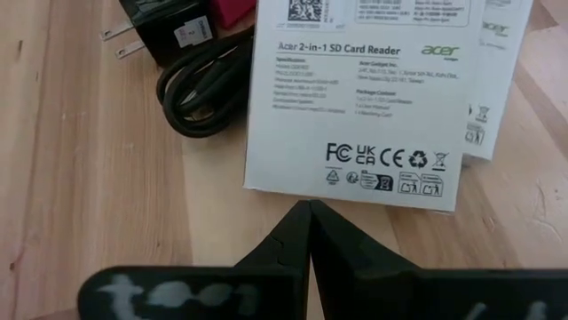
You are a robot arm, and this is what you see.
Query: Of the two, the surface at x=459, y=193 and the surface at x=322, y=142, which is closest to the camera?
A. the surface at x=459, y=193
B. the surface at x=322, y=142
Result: B
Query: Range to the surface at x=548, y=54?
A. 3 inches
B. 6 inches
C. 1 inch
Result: B
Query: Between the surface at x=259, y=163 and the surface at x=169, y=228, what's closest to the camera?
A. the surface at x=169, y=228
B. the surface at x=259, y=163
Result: B
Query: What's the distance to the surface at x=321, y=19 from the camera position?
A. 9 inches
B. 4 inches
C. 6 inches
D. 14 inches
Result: B
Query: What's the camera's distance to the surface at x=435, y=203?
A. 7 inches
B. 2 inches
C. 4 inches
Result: C
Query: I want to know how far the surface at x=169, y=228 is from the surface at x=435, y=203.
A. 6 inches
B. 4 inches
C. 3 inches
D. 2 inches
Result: B
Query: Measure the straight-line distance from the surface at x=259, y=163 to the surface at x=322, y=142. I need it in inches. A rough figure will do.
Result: 1 inch
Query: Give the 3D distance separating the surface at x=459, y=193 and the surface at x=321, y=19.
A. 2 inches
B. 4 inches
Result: B
